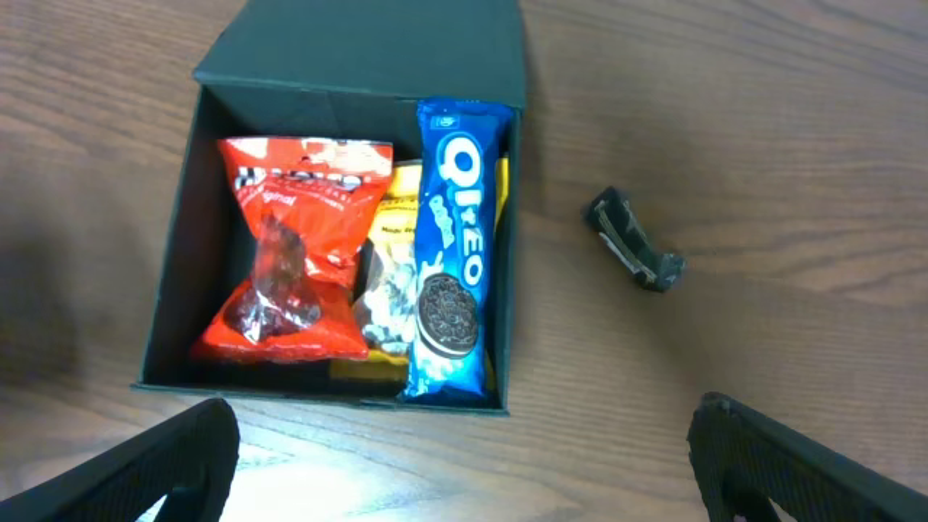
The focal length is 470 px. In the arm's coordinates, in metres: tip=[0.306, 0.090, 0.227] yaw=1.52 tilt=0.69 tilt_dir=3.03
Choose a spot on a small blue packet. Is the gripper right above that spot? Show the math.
Small blue packet: pixel (461, 125)
Spot straight below the gripper: (445, 400)
Offset right in the picture: about 0.006 m
Offset up in the picture: about 0.153 m
Picture right, in the arm's axes = (cos(yaw), sin(yaw)) = (cos(1.52), sin(1.52)) = (0.051, 0.999)
Picture up, in the arm's axes = (-sin(yaw), cos(yaw)) = (-0.999, 0.051)
Move = offset right * picture right + offset up * picture up = 0.006 * (0.051, 0.999) + 0.153 * (-0.999, 0.051) = (-0.153, 0.014) m
Target = tip + move = (0.306, 0.090) + (-0.153, 0.014) = (0.153, 0.104) m
Distance to move = sqrt((-0.153)^2 + 0.014^2) = 0.154 m
Lined up (within 0.02 m)? 0.154 >= 0.02, so no
